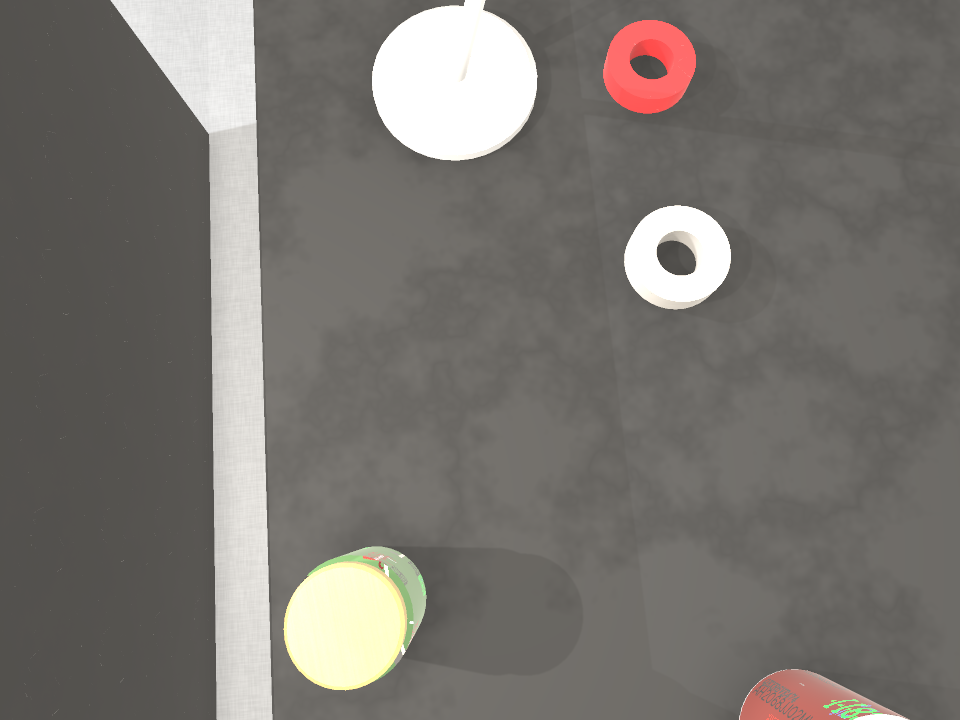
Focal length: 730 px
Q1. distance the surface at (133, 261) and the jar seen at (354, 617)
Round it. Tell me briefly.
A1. Just about 82 cm.

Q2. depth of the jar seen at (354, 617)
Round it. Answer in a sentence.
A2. Its depth is about 36 cm.

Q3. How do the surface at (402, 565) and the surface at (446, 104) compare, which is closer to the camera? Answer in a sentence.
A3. The surface at (402, 565) is nearer the lens.

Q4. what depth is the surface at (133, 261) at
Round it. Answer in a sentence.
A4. The camera is 102 cm from the surface at (133, 261).

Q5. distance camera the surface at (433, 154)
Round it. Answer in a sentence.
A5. I'd estimate 52 cm.

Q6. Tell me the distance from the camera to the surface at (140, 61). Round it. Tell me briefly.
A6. Roughly 110 cm.

